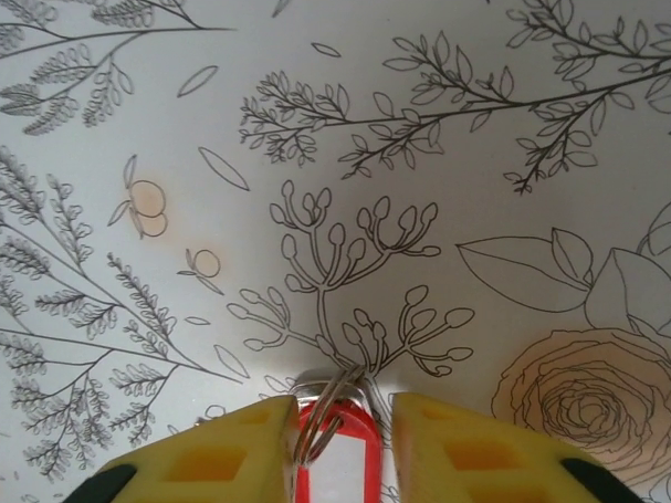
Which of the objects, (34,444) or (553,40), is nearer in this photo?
(553,40)

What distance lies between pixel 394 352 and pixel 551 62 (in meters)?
0.064

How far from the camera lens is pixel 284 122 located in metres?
0.087

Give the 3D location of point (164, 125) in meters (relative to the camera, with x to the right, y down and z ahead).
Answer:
(-0.038, -0.028, 0.094)

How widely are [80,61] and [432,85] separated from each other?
0.077 m

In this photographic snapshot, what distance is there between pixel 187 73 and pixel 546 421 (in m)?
0.106

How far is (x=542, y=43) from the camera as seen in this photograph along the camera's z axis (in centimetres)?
7.2

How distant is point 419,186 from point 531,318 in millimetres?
35

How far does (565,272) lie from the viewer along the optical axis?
81 mm

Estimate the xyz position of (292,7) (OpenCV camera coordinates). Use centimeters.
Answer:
(-0.8, -4.6, 8.0)

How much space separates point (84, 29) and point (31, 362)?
9.5 centimetres

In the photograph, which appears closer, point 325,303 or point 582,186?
point 582,186

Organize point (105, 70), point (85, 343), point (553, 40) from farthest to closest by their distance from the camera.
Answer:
point (85, 343)
point (105, 70)
point (553, 40)

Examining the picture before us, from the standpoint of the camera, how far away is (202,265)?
0.102m

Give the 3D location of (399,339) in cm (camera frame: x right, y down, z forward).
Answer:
(1.4, 1.9, 9.4)

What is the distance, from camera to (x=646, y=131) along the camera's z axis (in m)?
0.071

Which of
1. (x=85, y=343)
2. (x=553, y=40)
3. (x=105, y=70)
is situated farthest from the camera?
(x=85, y=343)

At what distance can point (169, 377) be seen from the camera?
115 millimetres

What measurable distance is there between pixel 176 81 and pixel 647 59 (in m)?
0.087

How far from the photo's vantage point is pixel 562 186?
0.253ft

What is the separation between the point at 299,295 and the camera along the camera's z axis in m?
0.098

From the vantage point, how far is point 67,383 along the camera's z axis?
0.126 metres

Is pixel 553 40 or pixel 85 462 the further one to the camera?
pixel 85 462
